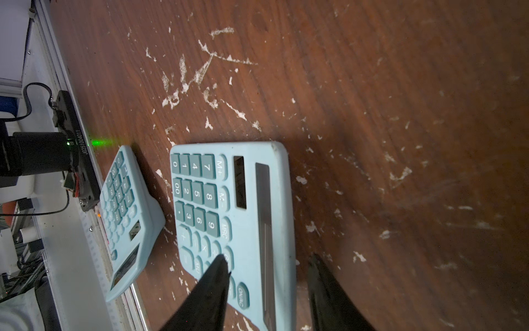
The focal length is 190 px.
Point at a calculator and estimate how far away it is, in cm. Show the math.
Pixel: (232, 193)
Edge pixels: (228, 142), (240, 312)
Apparent size = sqrt((240 - 228)^2 + (312 - 142)^2) = 170 px
Actual size ≈ 11.4 cm
Depth = focal length * actual size / apparent size = 190 * 11.4 / 170 = 12.7 cm
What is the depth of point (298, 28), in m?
0.117
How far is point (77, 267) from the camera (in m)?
0.417
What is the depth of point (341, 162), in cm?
11.3
